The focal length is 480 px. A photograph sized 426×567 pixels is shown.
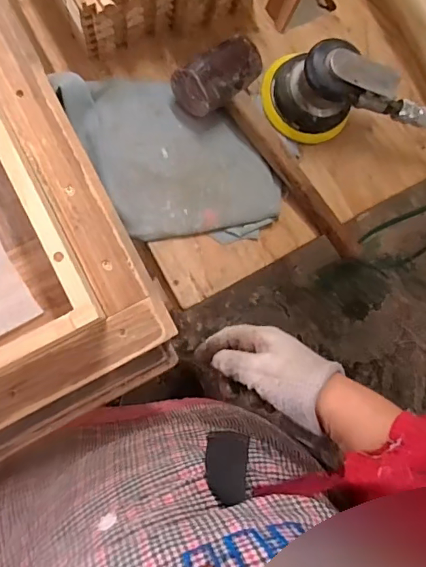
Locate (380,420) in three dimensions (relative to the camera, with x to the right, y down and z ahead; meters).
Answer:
(0.129, 0.105, 0.387)

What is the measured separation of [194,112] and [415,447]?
0.40 m

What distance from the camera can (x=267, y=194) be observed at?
0.57 m

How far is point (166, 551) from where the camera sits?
262 millimetres

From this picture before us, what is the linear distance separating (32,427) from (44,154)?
28.1 centimetres

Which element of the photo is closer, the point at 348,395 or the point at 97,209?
the point at 348,395

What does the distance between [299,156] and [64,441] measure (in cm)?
46.7

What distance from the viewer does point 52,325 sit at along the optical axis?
1.224ft

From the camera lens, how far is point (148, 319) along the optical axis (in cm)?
48.0

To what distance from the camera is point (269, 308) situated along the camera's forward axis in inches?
51.88

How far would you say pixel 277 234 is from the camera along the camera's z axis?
579 millimetres

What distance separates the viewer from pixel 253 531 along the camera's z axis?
0.867 feet

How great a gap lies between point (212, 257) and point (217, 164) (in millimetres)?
109

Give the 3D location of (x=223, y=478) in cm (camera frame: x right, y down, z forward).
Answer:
(0.7, 13.4, 33.8)

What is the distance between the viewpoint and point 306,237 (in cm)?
58.6

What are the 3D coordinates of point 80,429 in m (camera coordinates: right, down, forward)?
(-0.180, 0.196, 0.649)

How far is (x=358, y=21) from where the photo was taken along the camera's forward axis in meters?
0.62

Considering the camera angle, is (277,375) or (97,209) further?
(97,209)

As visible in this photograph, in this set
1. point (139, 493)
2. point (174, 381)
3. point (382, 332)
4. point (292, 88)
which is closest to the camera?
point (139, 493)

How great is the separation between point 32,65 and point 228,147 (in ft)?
0.77

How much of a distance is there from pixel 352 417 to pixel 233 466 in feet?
0.35

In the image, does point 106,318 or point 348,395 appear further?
point 106,318

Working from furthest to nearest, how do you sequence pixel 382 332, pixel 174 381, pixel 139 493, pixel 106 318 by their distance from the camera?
1. pixel 382 332
2. pixel 174 381
3. pixel 106 318
4. pixel 139 493
